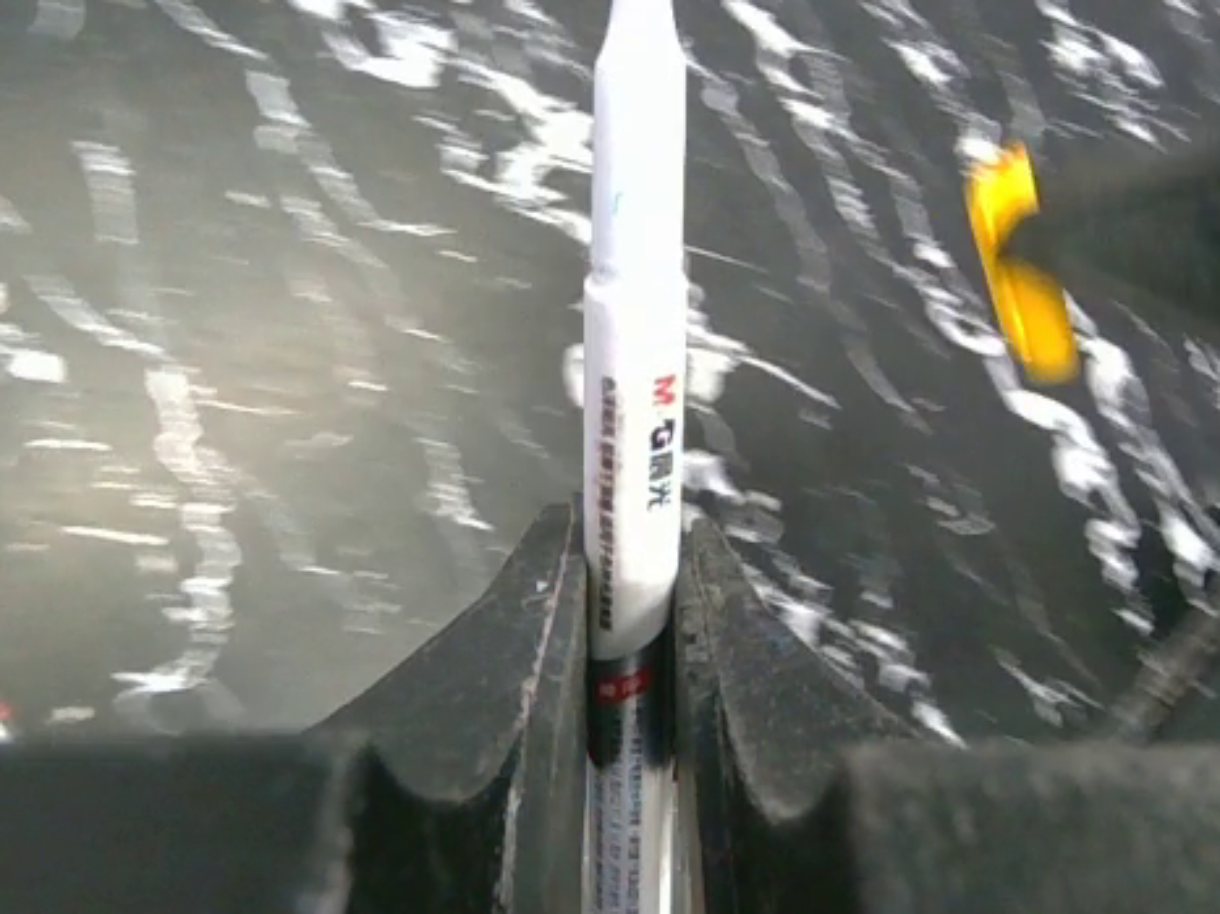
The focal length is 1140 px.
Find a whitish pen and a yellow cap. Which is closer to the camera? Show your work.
Whitish pen: at (637, 281), depth ≈ 10.4 cm
Yellow cap: at (1040, 331), depth ≈ 22.3 cm
Compare the depths: 10.4 < 22.3
Closer to the camera: whitish pen
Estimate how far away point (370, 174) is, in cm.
31.9
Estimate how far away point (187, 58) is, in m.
0.302
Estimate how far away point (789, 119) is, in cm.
39.6
